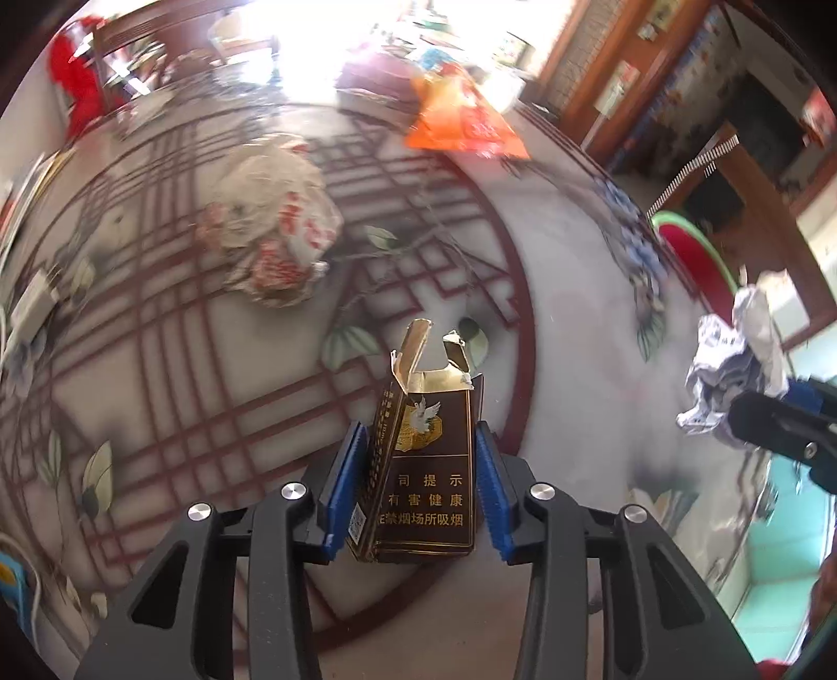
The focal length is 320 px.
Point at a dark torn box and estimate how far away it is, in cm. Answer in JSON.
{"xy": [414, 508], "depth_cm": 10.3}
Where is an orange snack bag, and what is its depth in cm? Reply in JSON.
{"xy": [457, 119], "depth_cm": 20.6}
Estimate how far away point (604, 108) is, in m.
1.43
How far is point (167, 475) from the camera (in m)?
0.10
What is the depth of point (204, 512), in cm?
6.3
